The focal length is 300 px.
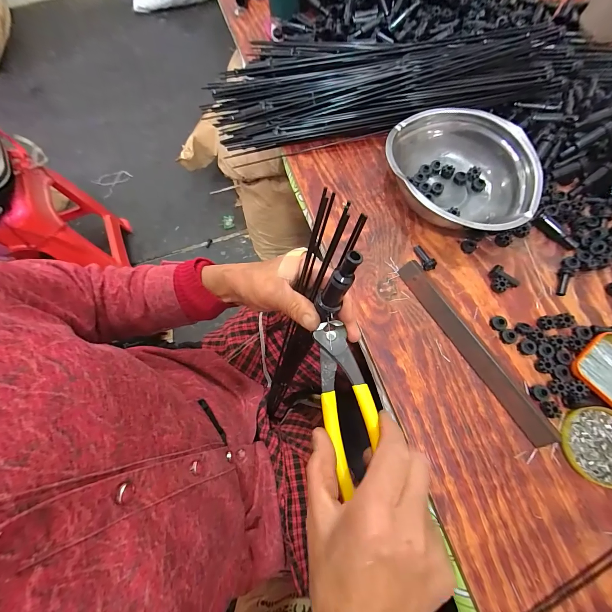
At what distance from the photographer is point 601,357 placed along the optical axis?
376mm

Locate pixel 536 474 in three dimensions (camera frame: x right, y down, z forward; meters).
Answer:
(0.263, 0.193, 0.343)

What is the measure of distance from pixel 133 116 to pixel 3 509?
2.049 metres

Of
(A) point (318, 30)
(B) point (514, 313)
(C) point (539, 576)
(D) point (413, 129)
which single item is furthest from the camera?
(A) point (318, 30)

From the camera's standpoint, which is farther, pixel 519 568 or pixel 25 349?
pixel 519 568

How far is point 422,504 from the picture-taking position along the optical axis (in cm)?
19.0

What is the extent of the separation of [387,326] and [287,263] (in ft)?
0.583

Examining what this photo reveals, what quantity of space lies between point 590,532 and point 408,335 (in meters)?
0.276

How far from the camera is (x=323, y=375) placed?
0.864 ft

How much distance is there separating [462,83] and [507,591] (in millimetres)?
675

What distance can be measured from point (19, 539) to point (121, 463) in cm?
6.4

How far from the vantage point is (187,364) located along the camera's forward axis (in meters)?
0.474

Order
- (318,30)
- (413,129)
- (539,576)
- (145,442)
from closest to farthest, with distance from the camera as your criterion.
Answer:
(145,442) < (539,576) < (413,129) < (318,30)

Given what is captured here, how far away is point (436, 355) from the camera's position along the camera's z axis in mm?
387

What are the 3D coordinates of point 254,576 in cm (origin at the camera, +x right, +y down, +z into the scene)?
(-7.1, 37.4, 41.6)

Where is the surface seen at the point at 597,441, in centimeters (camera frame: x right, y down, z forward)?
(33.9, 15.8, 34.9)

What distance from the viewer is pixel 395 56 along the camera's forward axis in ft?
1.596

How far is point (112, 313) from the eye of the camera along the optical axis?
0.342 metres

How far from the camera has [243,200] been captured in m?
1.164

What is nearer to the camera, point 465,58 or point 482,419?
point 482,419

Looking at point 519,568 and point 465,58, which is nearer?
point 519,568

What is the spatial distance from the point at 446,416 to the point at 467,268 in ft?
0.678

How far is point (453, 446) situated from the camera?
352mm
